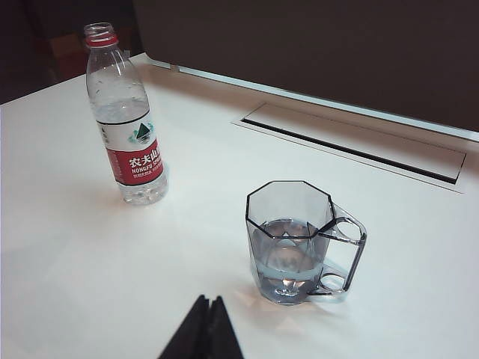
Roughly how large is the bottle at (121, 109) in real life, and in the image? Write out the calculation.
True size ~ 22.7 cm
Opposite edges: (93, 24), (152, 202)
Apparent size = sqrt((152 - 93)**2 + (202 - 24)**2) = 188 px
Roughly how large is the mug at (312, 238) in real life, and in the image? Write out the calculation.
True size ~ 10.3 cm
Opposite edges: (249, 246), (366, 233)
Apparent size = sqrt((366 - 249)**2 + (246 - 233)**2) = 118 px
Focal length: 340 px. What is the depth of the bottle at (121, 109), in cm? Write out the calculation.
Depth = focal length * true size / apparent size = 340 * 22.7 / 188 = 41.1 cm
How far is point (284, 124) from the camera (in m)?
0.645
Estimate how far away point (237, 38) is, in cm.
72.1
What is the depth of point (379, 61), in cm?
57.8
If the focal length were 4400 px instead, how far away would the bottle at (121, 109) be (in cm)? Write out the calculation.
Depth = focal length * true size / apparent size = 4400 * 22.7 / 188 = 531.3 cm
